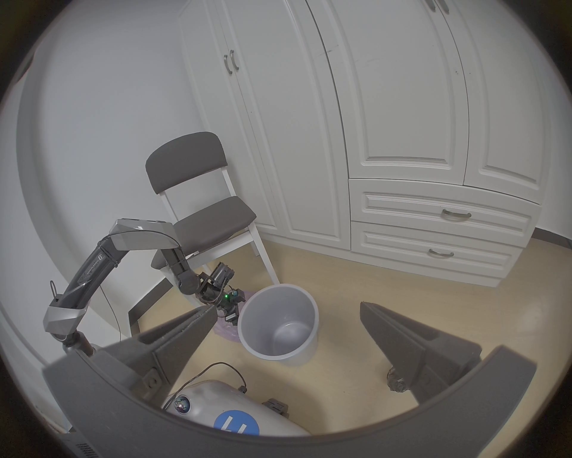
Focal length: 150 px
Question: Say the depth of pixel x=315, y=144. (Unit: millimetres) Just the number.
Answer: 516

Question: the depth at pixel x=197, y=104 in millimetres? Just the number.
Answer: 682

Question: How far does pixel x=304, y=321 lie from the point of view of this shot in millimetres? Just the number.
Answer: 531

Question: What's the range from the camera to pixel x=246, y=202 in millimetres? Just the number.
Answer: 976

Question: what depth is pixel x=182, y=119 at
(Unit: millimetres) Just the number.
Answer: 777

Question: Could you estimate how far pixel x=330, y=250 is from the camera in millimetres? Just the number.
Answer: 809

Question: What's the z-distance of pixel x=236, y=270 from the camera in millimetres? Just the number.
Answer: 934

